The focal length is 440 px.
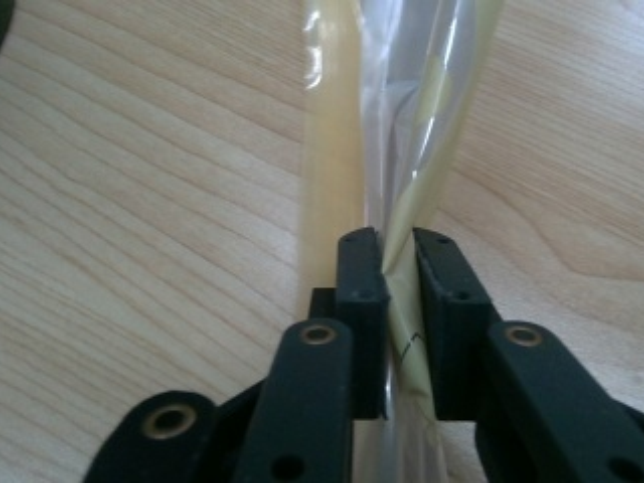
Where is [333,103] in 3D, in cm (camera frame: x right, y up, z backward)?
(0.4, 4.2, -13.2)

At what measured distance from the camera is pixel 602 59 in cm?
14.0

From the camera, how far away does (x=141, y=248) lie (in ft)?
0.41

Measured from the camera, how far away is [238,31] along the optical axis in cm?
16.1

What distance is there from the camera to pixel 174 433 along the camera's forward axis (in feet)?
0.18

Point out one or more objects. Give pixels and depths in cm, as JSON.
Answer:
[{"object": "wrapper", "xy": [403, 121], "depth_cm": 11.7}]

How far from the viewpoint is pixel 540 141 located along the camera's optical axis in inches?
5.04

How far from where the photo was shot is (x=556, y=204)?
11.9cm

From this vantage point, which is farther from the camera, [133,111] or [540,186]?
[133,111]

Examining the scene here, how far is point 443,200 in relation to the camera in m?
0.11

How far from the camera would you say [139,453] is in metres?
0.05

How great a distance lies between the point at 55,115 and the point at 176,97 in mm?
40

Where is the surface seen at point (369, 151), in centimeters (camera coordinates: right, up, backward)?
(1.3, 2.5, -12.0)

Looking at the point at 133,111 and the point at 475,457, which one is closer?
the point at 475,457

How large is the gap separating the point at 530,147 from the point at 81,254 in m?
0.13

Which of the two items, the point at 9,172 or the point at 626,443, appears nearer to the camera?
the point at 626,443

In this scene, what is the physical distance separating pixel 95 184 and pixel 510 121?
0.13 meters

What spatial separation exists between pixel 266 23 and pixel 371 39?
0.04m
